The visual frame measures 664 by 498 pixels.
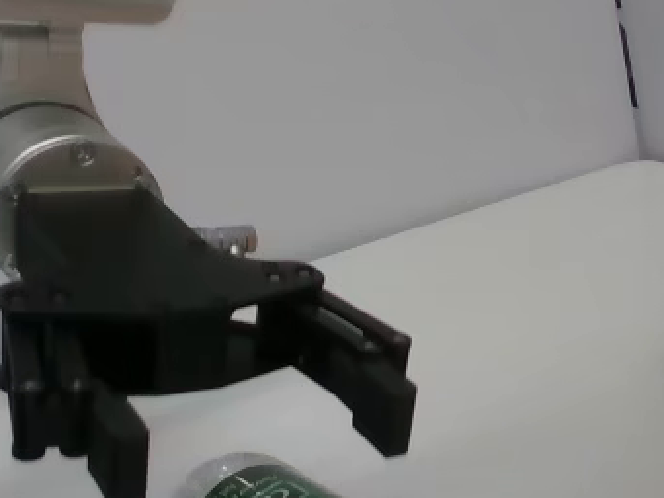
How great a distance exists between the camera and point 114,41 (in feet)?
2.727

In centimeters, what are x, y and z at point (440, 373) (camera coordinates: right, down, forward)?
(5.8, 6.7, 62.5)

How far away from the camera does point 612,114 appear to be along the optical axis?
93.8 cm

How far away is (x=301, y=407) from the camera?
62.6cm

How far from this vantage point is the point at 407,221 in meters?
0.919

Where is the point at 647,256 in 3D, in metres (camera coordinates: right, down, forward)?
(0.195, 0.005, 0.724)

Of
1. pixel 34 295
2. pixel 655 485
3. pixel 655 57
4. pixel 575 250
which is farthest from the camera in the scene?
pixel 655 57

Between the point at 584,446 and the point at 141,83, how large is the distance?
460mm

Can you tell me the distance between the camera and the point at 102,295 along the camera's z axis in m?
0.293

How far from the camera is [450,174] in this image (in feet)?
3.012

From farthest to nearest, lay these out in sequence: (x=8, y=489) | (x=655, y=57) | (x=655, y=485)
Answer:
(x=655, y=57) → (x=8, y=489) → (x=655, y=485)

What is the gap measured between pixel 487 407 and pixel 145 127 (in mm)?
386

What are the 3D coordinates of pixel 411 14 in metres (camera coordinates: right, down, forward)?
(0.059, -0.173, 0.878)

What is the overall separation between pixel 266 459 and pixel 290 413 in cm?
17.5

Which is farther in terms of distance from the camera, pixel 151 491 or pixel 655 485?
pixel 151 491

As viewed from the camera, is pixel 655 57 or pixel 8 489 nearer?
pixel 8 489

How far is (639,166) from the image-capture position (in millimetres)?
928

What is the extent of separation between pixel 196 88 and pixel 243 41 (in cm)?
4.7

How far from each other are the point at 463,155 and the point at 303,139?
128 millimetres

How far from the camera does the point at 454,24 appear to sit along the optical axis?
88.8cm

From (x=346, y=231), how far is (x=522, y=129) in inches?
6.29

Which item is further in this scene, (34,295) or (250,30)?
(250,30)

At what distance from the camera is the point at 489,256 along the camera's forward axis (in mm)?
800
